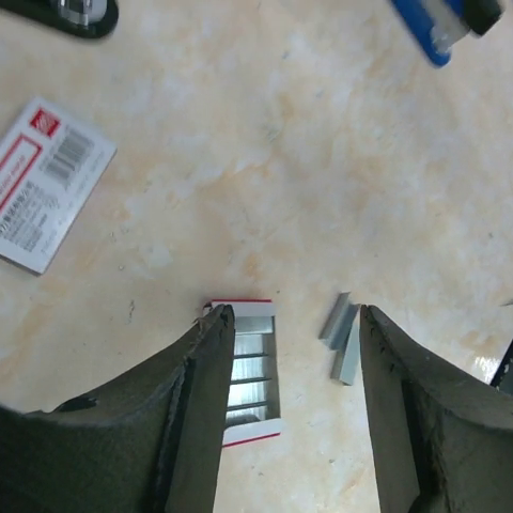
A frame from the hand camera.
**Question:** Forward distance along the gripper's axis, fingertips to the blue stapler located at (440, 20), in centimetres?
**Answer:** 32.9 cm

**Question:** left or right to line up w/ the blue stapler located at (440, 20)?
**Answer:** Right

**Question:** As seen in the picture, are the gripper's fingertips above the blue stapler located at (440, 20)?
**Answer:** No

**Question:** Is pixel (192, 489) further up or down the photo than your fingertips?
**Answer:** Down

